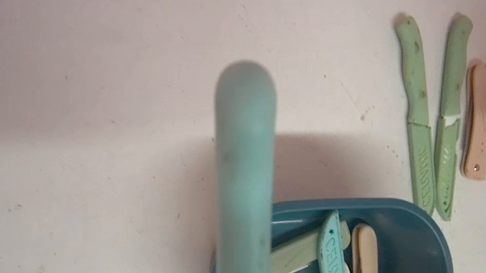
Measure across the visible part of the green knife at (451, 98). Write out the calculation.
Actual size ≈ 16.7 cm
Endpoints: (439, 215), (461, 15)
Size in the image = √((461 − 439)² + (215 − 15)²) = 201 px
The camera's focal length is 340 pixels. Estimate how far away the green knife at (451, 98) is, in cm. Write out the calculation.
Depth = focal length × actual size / size in the image = 340 × 16.7 / 201 = 28.2 cm
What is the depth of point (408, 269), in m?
0.254
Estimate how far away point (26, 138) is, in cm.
22.2
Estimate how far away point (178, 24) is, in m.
0.249
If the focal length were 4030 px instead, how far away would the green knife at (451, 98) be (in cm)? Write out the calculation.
Depth = focal length × actual size / size in the image = 4030 × 16.7 / 201 = 334.8 cm
